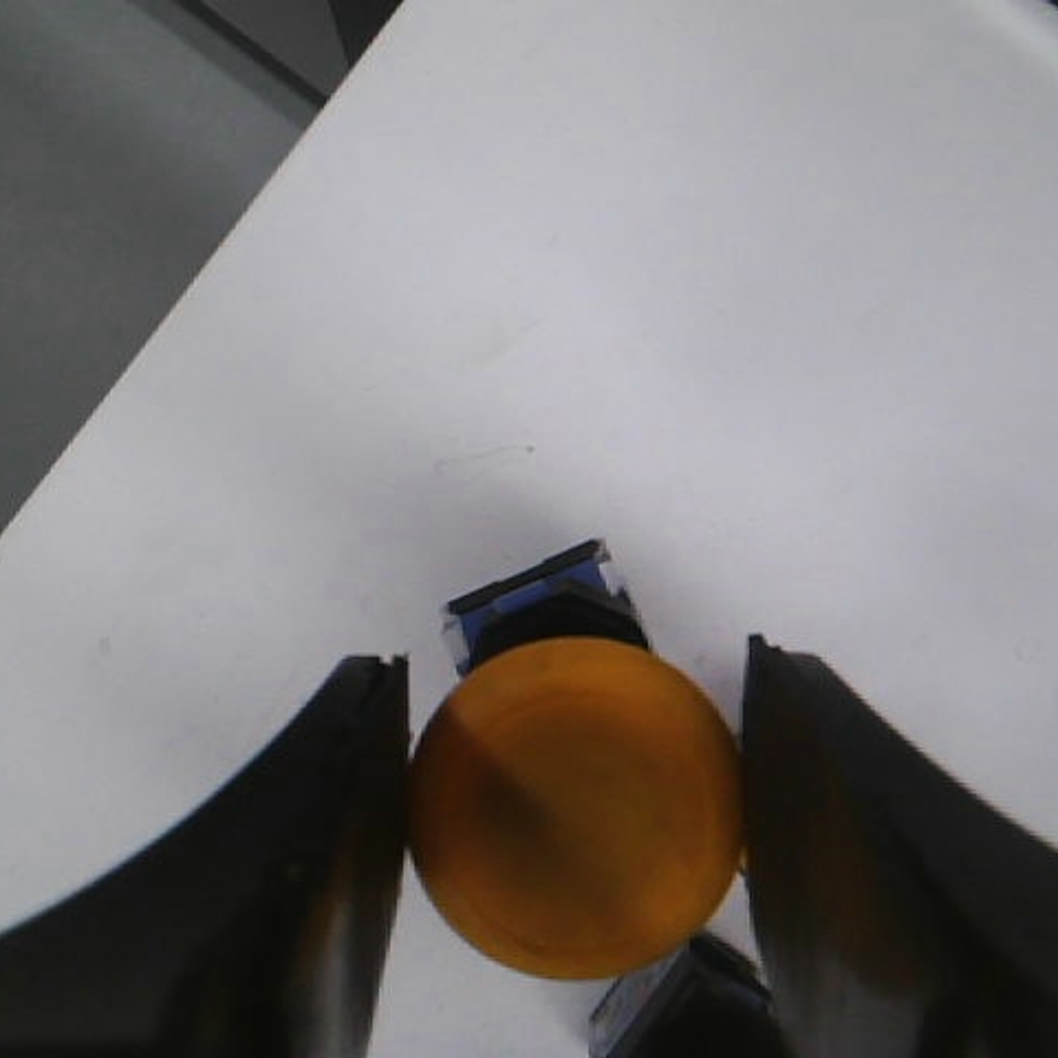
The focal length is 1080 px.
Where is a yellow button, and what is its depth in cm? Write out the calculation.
Pixel: (574, 776)
Endpoints: (576, 638), (576, 977)
Size in pixels = 977 - 638 = 339 px
Physical size ≈ 3.6 cm
Depth = focal length · physical size / size in pixels = 1080 · 3.6 / 339 = 11.5 cm
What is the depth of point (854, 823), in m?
0.088
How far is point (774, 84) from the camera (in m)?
0.272
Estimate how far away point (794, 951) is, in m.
0.104
